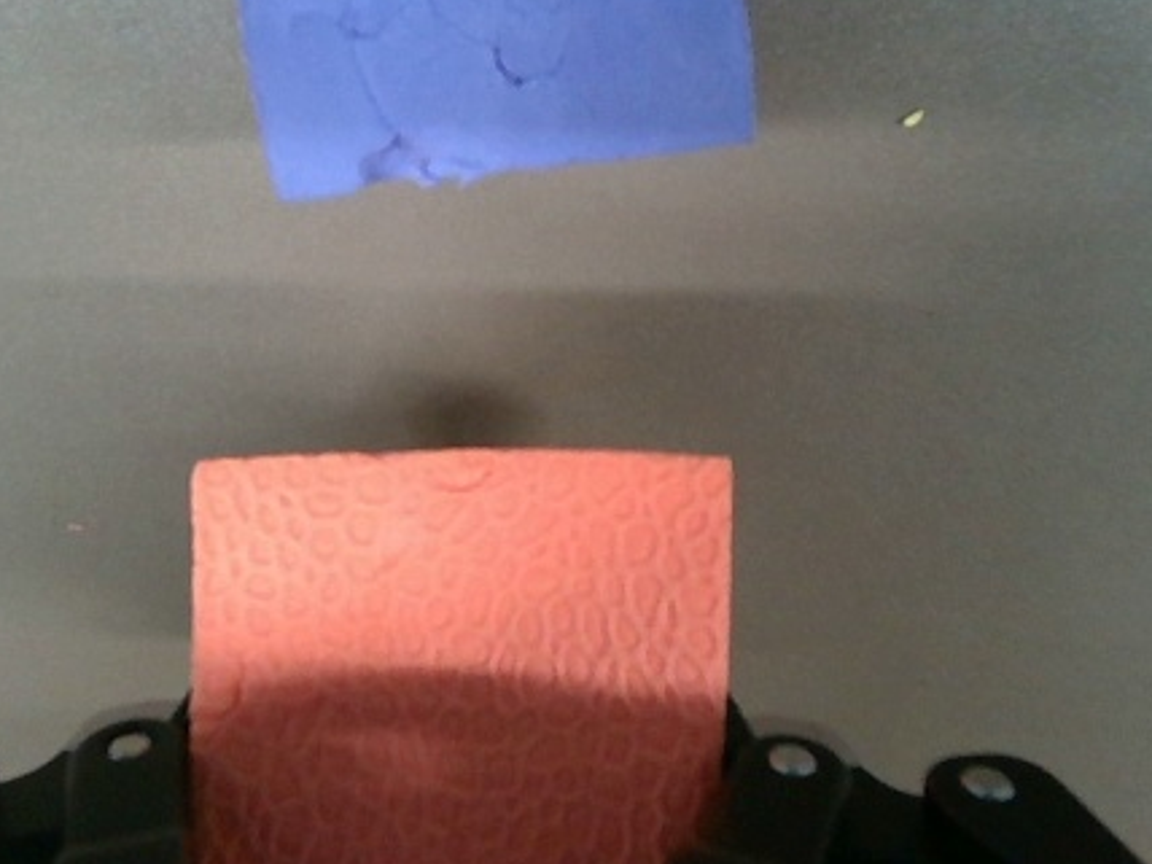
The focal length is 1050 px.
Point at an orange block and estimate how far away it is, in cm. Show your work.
Location: (458, 650)
Endpoints: (195, 691), (725, 691)
Apparent size = 725 − 195 = 530 px
True size ≈ 5.9 cm
Distance = focal length × true size / apparent size = 1050 × 5.9 / 530 = 11.7 cm
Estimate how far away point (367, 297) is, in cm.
20.0
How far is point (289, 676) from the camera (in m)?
0.113
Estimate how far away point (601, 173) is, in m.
0.192
